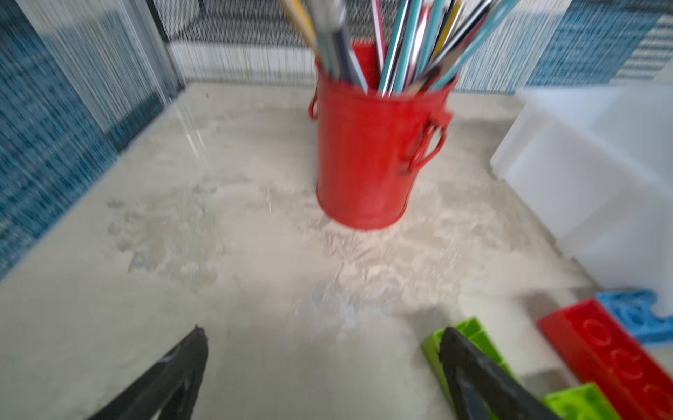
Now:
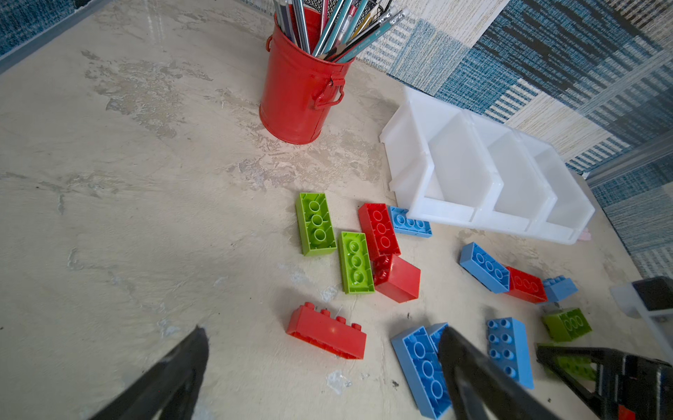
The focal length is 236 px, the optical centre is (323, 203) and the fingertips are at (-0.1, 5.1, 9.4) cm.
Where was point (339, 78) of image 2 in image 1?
[443, 113]
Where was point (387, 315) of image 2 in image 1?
out of view
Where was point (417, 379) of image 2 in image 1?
out of view
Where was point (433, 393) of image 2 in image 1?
out of view
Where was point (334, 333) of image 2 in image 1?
out of view
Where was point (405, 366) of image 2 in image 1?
out of view
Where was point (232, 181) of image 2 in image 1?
[309, 333]
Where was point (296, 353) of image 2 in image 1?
out of view
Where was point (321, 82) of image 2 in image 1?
[409, 129]
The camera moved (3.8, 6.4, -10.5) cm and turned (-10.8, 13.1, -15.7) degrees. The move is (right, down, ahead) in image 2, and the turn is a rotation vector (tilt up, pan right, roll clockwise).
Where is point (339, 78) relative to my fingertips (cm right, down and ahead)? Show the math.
In image 1: (443, 113)
Lens distortion: small
With the camera's turn undone = (443, 113) rotated by (10.8, -13.1, 15.7) degrees = (413, 99)
Parallax in x = 413 - 339 = 74 px
Pixels from centre = 413 - 323 = 90 px
Depth = (focal length * move right - pixels from centre * move ahead) / parallax = (236 * 3.8 - 90 * (-10.5)) / 74 = (896.8 - (-945)) / 74 = 1841.8 / 74 = 24.9 cm
Right of the camera: about 1.7 cm
Down from the camera: about -12.3 cm
From the fingertips = (right, down, depth) - fingertips = (1.7, -12.3, 24.9) - (-0.1, 5.1, 9.4) = (1.8, -17.4, 15.5) cm
Would the fingertips close on that exact spot? no
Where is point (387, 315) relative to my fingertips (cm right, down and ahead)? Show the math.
In image 1: out of view, so can't triangulate
Depth by eye: about 26.0 cm
Right of the camera: about 7.1 cm
Down from the camera: about 11.7 cm
From the fingertips = (right, down, depth) - fingertips = (7.1, 11.7, 26.0) - (-0.1, 5.1, 9.4) = (7.2, 6.6, 16.6) cm
Would the fingertips close on that exact spot? no
